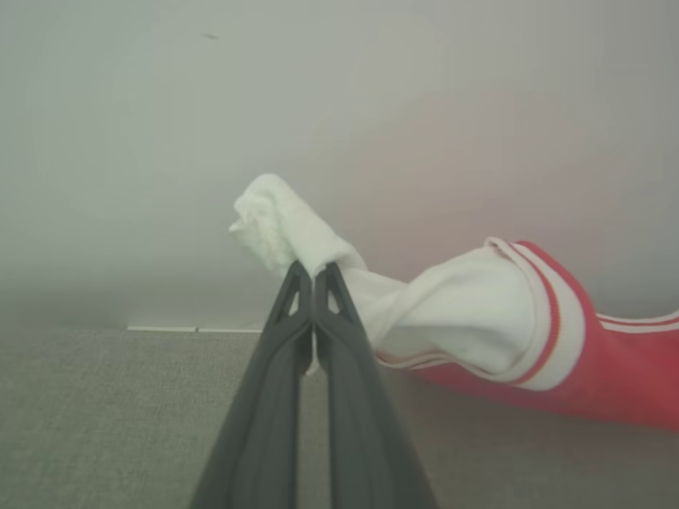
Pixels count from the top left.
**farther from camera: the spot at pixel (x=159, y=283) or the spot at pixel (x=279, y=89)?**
The spot at pixel (x=159, y=283).

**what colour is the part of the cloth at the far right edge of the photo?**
it's mostly red with some white trim.

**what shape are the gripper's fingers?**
long and tapered

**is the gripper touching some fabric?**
yes, it is

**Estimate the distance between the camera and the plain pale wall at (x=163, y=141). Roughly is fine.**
31 centimetres.

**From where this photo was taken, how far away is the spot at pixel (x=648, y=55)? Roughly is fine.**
27 centimetres.

